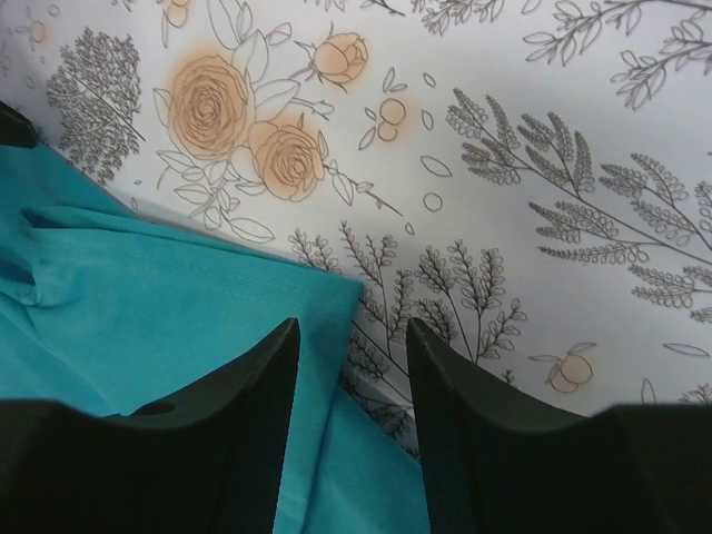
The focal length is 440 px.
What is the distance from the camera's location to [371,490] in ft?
0.510

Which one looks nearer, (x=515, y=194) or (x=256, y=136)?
(x=515, y=194)

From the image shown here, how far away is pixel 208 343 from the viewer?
0.175 metres

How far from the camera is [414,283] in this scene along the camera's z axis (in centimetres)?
15.0

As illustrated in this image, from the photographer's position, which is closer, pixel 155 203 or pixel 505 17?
pixel 505 17

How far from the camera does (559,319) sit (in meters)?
0.135

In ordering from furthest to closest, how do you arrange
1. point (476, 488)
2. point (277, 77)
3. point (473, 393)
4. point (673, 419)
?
point (277, 77)
point (473, 393)
point (476, 488)
point (673, 419)

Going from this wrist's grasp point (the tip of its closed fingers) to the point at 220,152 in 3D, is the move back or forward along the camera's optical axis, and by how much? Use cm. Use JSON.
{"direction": "forward", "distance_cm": 2.0}

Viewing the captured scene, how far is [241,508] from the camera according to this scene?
77 millimetres

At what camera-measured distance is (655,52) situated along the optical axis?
0.377ft

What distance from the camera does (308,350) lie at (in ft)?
0.524

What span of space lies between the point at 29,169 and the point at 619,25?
0.783 feet

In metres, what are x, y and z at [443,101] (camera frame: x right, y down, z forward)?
(0.027, -0.053, 0.136)

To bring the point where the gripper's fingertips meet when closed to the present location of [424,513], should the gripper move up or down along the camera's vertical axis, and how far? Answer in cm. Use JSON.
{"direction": "down", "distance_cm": 6.6}

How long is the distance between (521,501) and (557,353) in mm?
93

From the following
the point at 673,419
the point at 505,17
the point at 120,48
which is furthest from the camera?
the point at 120,48

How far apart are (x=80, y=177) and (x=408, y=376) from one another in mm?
169

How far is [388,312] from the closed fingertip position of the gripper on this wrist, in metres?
0.015

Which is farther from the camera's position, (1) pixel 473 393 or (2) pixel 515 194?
(2) pixel 515 194

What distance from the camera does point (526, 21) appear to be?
12.5cm

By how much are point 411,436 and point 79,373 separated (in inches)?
5.90

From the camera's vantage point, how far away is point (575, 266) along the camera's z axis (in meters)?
0.131

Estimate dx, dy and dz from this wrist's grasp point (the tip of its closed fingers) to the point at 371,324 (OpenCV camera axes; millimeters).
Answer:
(7, 0, 9)

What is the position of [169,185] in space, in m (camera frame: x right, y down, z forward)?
(-0.077, -0.036, 0.180)

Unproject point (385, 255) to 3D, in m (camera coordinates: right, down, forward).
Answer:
(0.010, -0.006, 0.152)

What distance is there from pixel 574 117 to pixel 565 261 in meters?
0.042

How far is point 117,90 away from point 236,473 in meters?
0.175
